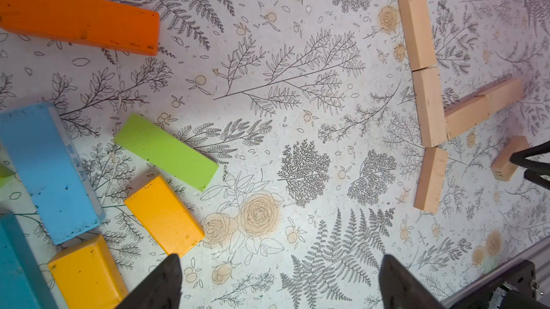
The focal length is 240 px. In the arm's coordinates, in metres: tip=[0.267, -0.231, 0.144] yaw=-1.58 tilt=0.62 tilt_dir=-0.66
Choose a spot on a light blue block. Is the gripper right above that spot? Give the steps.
Light blue block: pixel (32, 132)
Going straight down, the gripper lands at: (225, 188)
Offset right in the picture ≈ -0.124 m
Offset up in the picture ≈ 0.049 m
Picture right, in the arm's axes = (cos(yaw), sin(yaw)) = (cos(-1.58), sin(-1.58)) = (-0.009, -1.000)
Picture up, in the arm's axes = (-sin(yaw), cos(yaw)) = (1.000, -0.009)
Move = offset right × picture right + offset up × picture up = -0.124 × (-0.009, -1.000) + 0.049 × (1.000, -0.009) = (0.050, 0.124) m
Target = tip + move = (0.267, -0.231) + (0.050, 0.124) = (0.317, -0.107) m
Length of the move = √(0.050² + 0.124²) = 0.134 m
Lined up (within 0.02 m)? 0.134 ≥ 0.02, so no
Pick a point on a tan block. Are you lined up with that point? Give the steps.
Tan block: pixel (428, 195)
Going straight down, the gripper lands at: (225, 188)
Offset right in the picture ≈ 0.240 m
Offset up in the picture ≈ -0.028 m
Picture right, in the arm's axes = (cos(yaw), sin(yaw)) = (cos(-1.58), sin(-1.58)) = (-0.009, -1.000)
Picture up, in the arm's axes = (-sin(yaw), cos(yaw)) = (1.000, -0.009)
Move = offset right × picture right + offset up × picture up = 0.240 × (-0.009, -1.000) + (-0.028) × (1.000, -0.009) = (-0.030, -0.240) m
Target = tip + move = (0.267, -0.231) + (-0.030, -0.240) = (0.237, -0.471) m
Length of the move = √((-0.030)² + (-0.240)²) = 0.242 m
Lined up (within 0.02 m)? 0.242 ≥ 0.02, so no
